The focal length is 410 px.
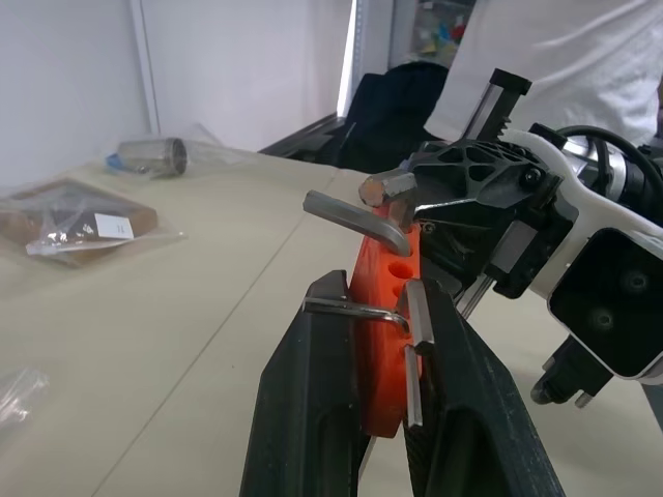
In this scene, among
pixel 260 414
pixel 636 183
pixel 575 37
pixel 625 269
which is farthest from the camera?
pixel 575 37

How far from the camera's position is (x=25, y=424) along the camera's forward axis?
28.4 centimetres

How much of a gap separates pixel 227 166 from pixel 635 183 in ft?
2.074

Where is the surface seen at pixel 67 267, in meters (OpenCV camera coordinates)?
(-0.283, 0.017, 0.441)

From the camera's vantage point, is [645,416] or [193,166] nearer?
[645,416]

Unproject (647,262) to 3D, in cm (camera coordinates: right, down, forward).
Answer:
(10.1, 0.3, 12.8)

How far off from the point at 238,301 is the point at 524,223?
32.2cm

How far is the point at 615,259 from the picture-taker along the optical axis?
13.5 cm

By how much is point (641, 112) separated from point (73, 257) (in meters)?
0.895

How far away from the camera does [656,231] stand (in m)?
0.136

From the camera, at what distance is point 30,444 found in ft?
0.898

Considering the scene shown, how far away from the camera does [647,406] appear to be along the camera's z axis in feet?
1.137

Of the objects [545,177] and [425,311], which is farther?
[545,177]

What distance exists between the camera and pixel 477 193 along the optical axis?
123mm

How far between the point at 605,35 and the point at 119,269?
2.641 feet

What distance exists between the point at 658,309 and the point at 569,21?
73.9 cm

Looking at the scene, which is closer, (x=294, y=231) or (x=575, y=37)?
(x=294, y=231)

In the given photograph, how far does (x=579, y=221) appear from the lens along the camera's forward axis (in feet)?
0.481

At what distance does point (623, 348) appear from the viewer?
0.135 metres

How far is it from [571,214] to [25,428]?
0.355 m

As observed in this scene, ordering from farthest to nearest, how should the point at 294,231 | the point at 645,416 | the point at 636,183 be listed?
the point at 294,231, the point at 645,416, the point at 636,183

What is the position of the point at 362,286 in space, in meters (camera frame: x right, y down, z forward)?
(0.007, 0.008, 0.088)

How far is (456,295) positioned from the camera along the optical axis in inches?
5.85
